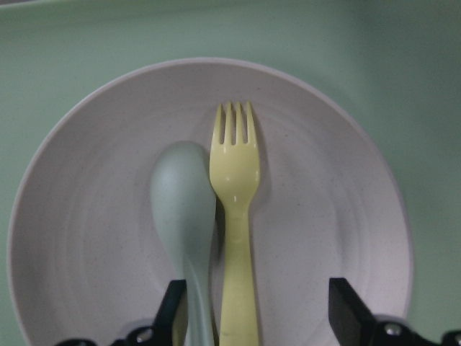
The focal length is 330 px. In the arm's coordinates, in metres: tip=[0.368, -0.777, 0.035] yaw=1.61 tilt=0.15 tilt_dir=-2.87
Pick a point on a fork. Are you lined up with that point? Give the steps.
Fork: at (236, 216)
Spot straight below the gripper: (256, 283)
Gap right in the image ≈ -0.010 m
Gap up in the image ≈ 0.036 m
Image right, in the arm's axes = (cos(yaw), sin(yaw)) = (cos(1.61), sin(1.61)) = (-0.039, 0.999)
Image up, in the arm's axes = (-sin(yaw), cos(yaw)) = (-0.999, -0.039)
Move = gap right × image right + gap up × image up = -0.010 × (-0.039, 0.999) + 0.036 × (-0.999, -0.039) = (-0.036, -0.011) m
Target = tip + move = (0.368, -0.777) + (-0.036, -0.011) = (0.332, -0.788) m
Length of the move = √((-0.036)² + (-0.011)²) = 0.038 m
Lined up (within 0.02 m)? 0.038 ≥ 0.02, so no
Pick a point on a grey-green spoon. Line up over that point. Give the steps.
Grey-green spoon: at (184, 209)
Spot straight below the gripper: (256, 283)
Gap right in the image ≈ -0.036 m
Gap up in the image ≈ 0.041 m
Image right, in the arm's axes = (cos(yaw), sin(yaw)) = (cos(1.61), sin(1.61)) = (-0.039, 0.999)
Image up, in the arm's axes = (-sin(yaw), cos(yaw)) = (-0.999, -0.039)
Move = gap right × image right + gap up × image up = -0.036 × (-0.039, 0.999) + 0.041 × (-0.999, -0.039) = (-0.040, -0.038) m
Target = tip + move = (0.368, -0.777) + (-0.040, -0.038) = (0.328, -0.815) m
Length of the move = √((-0.040)² + (-0.038)²) = 0.055 m
Lined up to begin with (within 0.02 m)? 0.055 ≥ 0.02, so no
